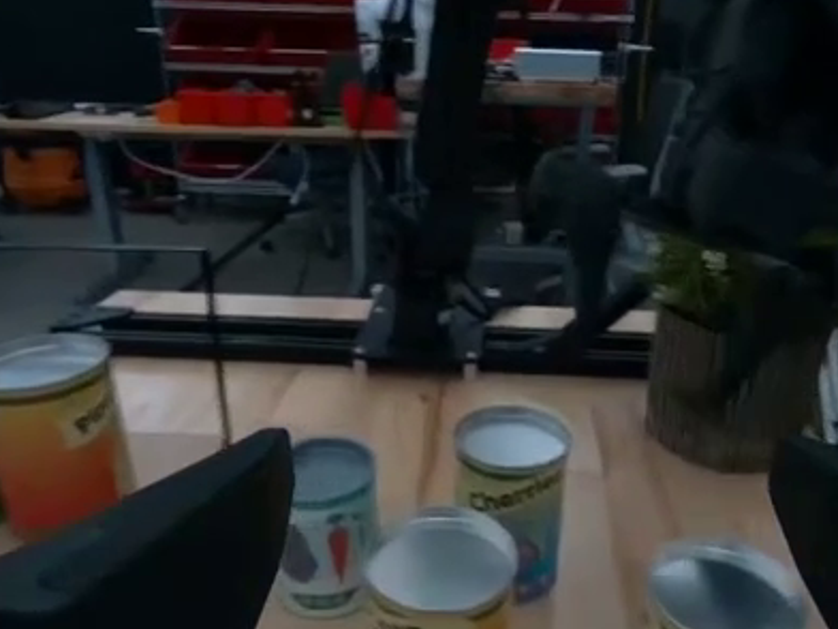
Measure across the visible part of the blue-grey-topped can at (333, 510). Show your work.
Physical span ≈ 10.2 cm
Opposite edges: (320, 617), (342, 439)
Apparent span = √((342 − 320)² + (617 − 439)²) = 179 px
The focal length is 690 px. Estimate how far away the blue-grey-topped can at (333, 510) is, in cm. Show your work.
Distance = focal length × physical span / apparent span = 690 × 10.2 / 179 = 39.3 cm
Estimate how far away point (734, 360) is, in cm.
37.1
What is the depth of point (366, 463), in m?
0.399
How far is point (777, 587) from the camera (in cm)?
30.2
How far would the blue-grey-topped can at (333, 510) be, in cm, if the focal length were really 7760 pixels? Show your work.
Distance = focal length × physical span / apparent span = 7760 × 10.2 / 179 = 442.2 cm
